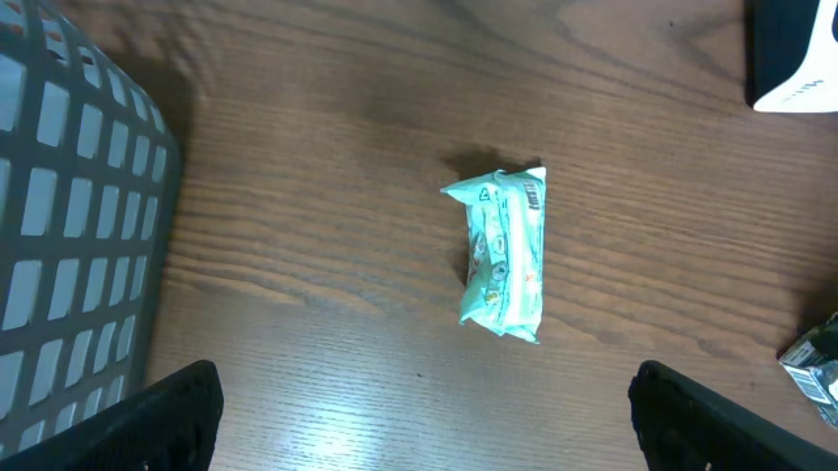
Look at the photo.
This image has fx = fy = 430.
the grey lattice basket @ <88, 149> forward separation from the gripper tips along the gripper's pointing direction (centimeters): 11.5
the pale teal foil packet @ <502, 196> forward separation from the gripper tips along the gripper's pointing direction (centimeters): 19.5
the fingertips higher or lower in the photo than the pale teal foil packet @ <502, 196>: lower
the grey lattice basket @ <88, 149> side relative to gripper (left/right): left
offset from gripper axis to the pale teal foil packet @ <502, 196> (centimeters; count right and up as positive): [+5.4, -2.9]
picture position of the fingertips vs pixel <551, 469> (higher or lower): higher
